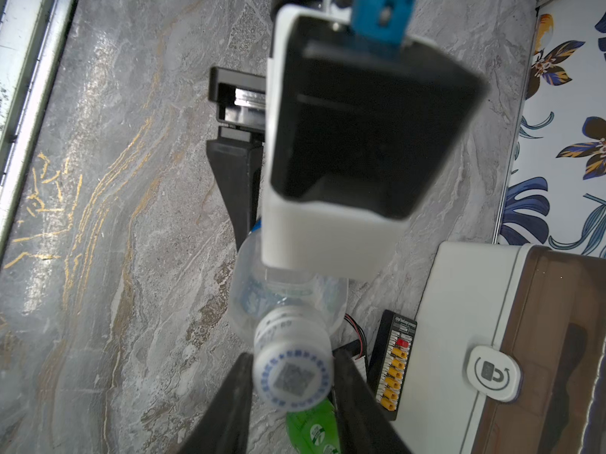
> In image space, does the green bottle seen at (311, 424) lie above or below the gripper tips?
below
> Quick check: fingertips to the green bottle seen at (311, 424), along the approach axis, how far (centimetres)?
11.0 cm
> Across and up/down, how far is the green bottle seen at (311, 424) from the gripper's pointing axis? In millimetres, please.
right: 17 mm and down: 252 mm
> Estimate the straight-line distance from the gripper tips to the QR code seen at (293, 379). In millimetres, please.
14 mm
